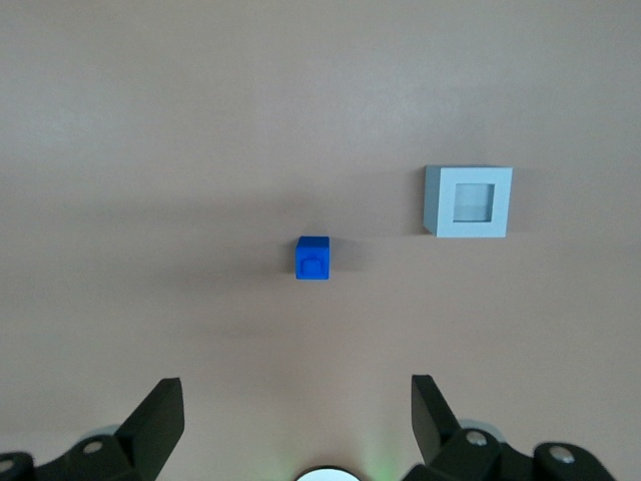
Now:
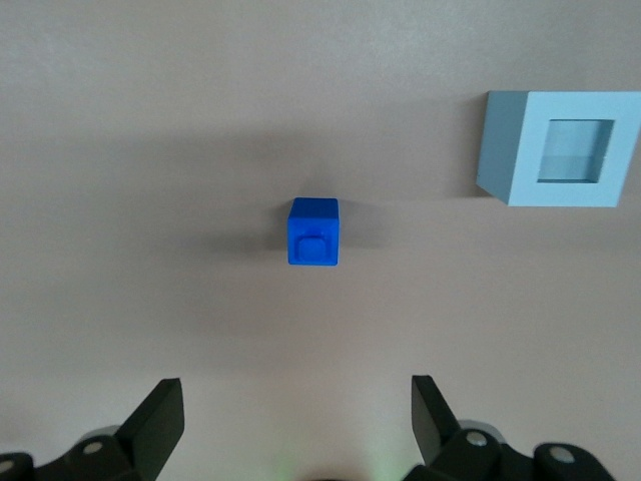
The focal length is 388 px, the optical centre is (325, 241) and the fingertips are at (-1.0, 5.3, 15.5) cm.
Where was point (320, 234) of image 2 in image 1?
[317, 257]
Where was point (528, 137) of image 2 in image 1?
[444, 194]
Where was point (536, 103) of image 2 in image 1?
[446, 174]
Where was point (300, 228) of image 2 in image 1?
[304, 254]
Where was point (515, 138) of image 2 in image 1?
[437, 195]
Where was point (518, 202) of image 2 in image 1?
[442, 235]
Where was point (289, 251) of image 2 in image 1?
[296, 269]
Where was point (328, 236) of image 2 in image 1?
[322, 259]
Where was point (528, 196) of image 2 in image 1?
[448, 231]
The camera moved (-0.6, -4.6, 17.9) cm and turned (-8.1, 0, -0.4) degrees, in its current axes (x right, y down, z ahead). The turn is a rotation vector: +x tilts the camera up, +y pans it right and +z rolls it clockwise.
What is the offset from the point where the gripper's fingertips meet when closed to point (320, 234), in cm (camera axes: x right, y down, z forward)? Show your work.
Match in image 1: (317, 257)
Lens distortion: small
With the camera's turn undone = (317, 257) rotated by (8.1, 0, 0.4) degrees = (317, 202)
Disparity in y = 202 − 234 = -32 px
Pixels from centre = 202 − 241 = -39 px
Depth = (focal length × move down − pixels from centre × move ahead) / disparity = (388 × (-4.6) − (-39) × 17.9) / (-32) = (-1784.8 − (-698.1)) / (-32) = -1086.7 / (-32) = 34.0 cm
Right of the camera = (x − centre x) × depth / focal length = (320 − 325) × 34.0 / 388 = -0.4 cm
Down from the camera = (y − centre y) × depth / focal length = (234 − 241) × 34.0 / 388 = -0.6 cm
From the fingertips = (right, down, depth) − fingertips = (-0.4, -0.6, 34.0) − (-1.0, 5.3, 15.5) = (0.6, -5.9, 18.5) cm
If I closed now, would that point be between the fingertips? no
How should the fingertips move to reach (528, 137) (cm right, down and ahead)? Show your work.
Match in image 1: (444, 194)
Lens distortion: small
With the camera's turn undone = (444, 194) rotated by (8.1, 0, 0.4) degrees = (448, 138)
Disparity in x = 448 − 528 = -80 px
Pixels from centre = 448 − 325 = 123 px
Depth = (focal length × move right − pixels from centre × move ahead) / disparity = (388 × (-0.6) − 123 × 17.9) / (-80) = (-232.8 − 2201.7) / (-80) = -2434.5 / (-80) = 30.4 cm
Right of the camera ≈ 16.1 cm
Down from the camera ≈ -8.2 cm
From the fingertips = (right, down, depth) − fingertips = (16.1, -8.2, 30.4) − (-1.0, 5.3, 15.5) = (17.1, -13.5, 14.9) cm
If I closed now, would that point be between the fingertips? no
